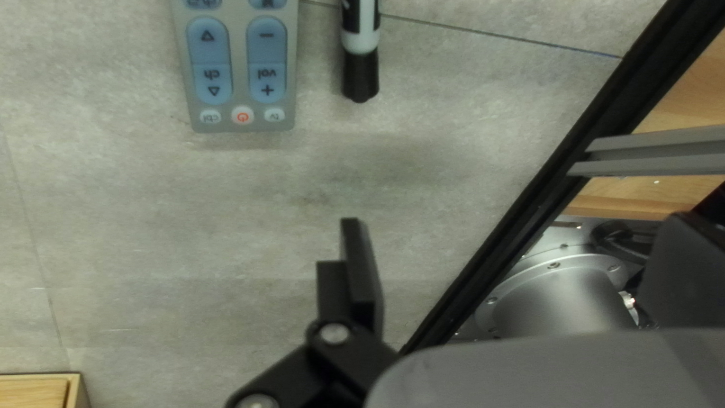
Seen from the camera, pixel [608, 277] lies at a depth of 426 millimetres.
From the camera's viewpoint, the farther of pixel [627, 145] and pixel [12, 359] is pixel [12, 359].
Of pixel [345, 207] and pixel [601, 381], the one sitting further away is pixel [345, 207].
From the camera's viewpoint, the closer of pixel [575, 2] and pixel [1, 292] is pixel [575, 2].
